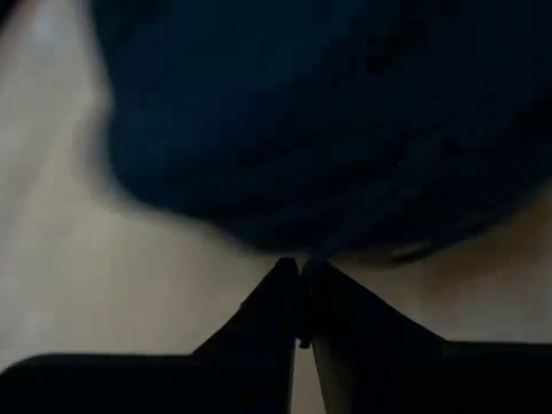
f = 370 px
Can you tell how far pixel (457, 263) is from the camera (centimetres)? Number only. 15.7
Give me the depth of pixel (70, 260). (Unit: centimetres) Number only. 22.6
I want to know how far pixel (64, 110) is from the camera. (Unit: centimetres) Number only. 29.7
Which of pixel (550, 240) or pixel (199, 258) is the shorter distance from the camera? pixel (550, 240)
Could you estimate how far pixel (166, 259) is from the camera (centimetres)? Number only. 20.3
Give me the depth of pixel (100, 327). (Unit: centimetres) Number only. 19.9
